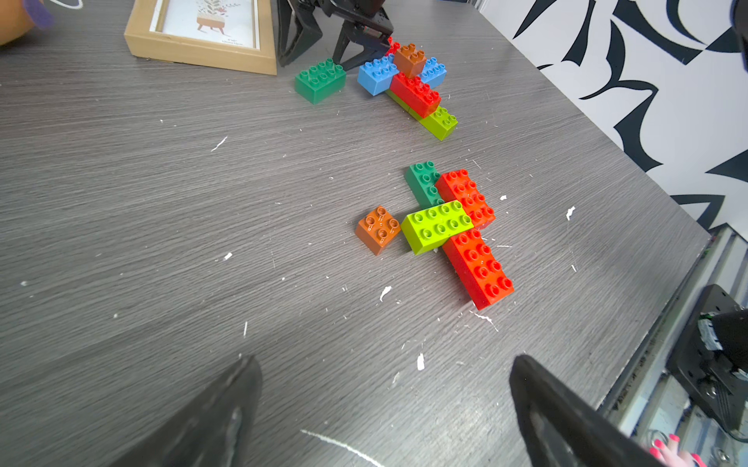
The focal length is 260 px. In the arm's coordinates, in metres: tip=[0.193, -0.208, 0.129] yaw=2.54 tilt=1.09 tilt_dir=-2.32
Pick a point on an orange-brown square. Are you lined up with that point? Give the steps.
Orange-brown square: at (376, 230)
Where the gripper would land if lowered straight down: (334, 393)
Gap right in the image ≈ 0.024 m
Gap up in the image ≈ 0.121 m
Image right, in the arm's axes = (cos(yaw), sin(yaw)) = (cos(2.54), sin(2.54)) = (-0.824, 0.566)
Image up, in the arm's axes = (-sin(yaw), cos(yaw)) = (-0.566, -0.824)
Move = gap right × image right + gap up × image up = 0.024 × (-0.824, 0.566) + 0.121 × (-0.566, -0.824) = (-0.088, -0.086) m
Target = tip + move = (0.193, -0.208) + (-0.088, -0.086) = (0.105, -0.294) m
Distance to move = √((-0.088)² + (-0.086)²) = 0.123 m
Lined up (within 0.02 m)? 0.123 ≥ 0.02, so no
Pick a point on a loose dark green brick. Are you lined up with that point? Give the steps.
Loose dark green brick: at (320, 80)
Where the gripper would land if lowered straight down: (334, 393)
Gap right in the image ≈ -0.054 m
Gap up in the image ≈ 0.309 m
Image right, in the arm's axes = (cos(yaw), sin(yaw)) = (cos(2.54), sin(2.54)) = (-0.824, 0.566)
Image up, in the arm's axes = (-sin(yaw), cos(yaw)) = (-0.566, -0.824)
Move = gap right × image right + gap up × image up = -0.054 × (-0.824, 0.566) + 0.309 × (-0.566, -0.824) = (-0.130, -0.285) m
Target = tip + move = (0.193, -0.208) + (-0.130, -0.285) = (0.063, -0.493) m
Distance to move = √((-0.130)² + (-0.285)²) = 0.313 m
Lined up (within 0.02 m)? 0.313 ≥ 0.02, so no
